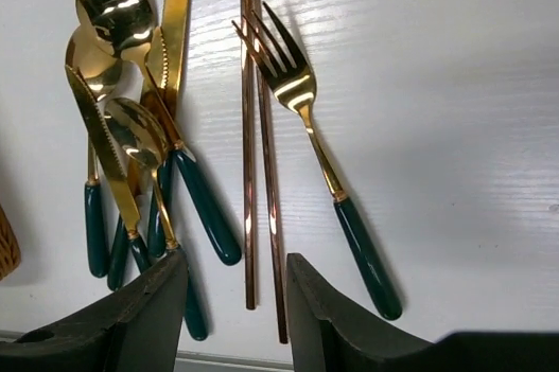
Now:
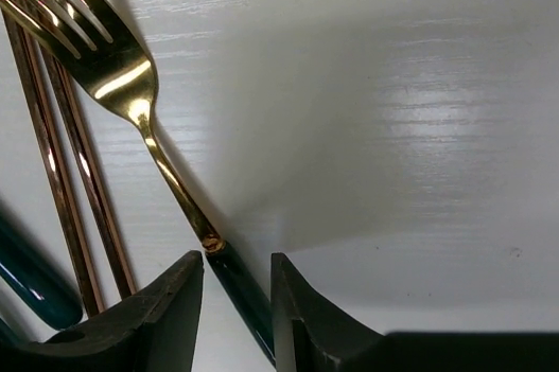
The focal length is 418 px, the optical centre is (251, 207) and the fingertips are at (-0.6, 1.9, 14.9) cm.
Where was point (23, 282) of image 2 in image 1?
[212, 225]
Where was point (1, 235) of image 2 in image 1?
[206, 191]
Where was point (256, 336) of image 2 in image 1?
[362, 271]
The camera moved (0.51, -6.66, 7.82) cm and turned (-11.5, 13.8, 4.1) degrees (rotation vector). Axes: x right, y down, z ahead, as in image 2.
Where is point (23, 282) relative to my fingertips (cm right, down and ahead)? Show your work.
Match in image 1: (212, 225)
Lens distortion: small
Corrected for the turn = (212, 225) rotated by (11.5, -13.8, -4.1) degrees = (103, 146)
Parallax in y = 146 - 282 = -136 px
Pixels from centre = 146 - 207 = -61 px
Depth = (focal length * move down - pixels from centre * move ahead) / parallax = (418 * (-6.66) - (-61) * 7.82) / (-136) = (-2783.88 - (-477.02)) / (-136) = -2306.86 / (-136) = 17.0 cm
Right of the camera = (x - centre x) * depth / focal length = (23 - 251) * 17.0 / 418 = -9.3 cm
Down from the camera = (y - centre y) * depth / focal length = (282 - 207) * 17.0 / 418 = 3.1 cm
From the fingertips = (right, down, depth) - fingertips = (-9.3, 3.1, 17.0) - (-0.6, 1.9, 14.9) = (-8.7, 1.2, 2.1) cm
Between the fingers? no
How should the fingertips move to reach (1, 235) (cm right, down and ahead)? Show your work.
Match in image 1: (206, 191)
Lens distortion: small
Corrected for the turn = (206, 191) rotated by (11.5, -13.8, -4.1) degrees = (92, 109)
Parallax in y = 109 - 235 = -126 px
Pixels from centre = 109 - 207 = -98 px
Depth = (focal length * move down - pixels from centre * move ahead) / parallax = (418 * (-6.66) - (-98) * 7.82) / (-126) = (-2783.88 - (-766.36)) / (-126) = -2017.52 / (-126) = 16.0 cm
Right of the camera = (x - centre x) * depth / focal length = (1 - 251) * 16.0 / 418 = -9.6 cm
Down from the camera = (y - centre y) * depth / focal length = (235 - 207) * 16.0 / 418 = 1.1 cm
From the fingertips = (right, down, depth) - fingertips = (-9.6, 1.1, 16.0) - (-0.6, 1.9, 14.9) = (-9.0, -0.8, 1.1) cm
Between the fingers? no
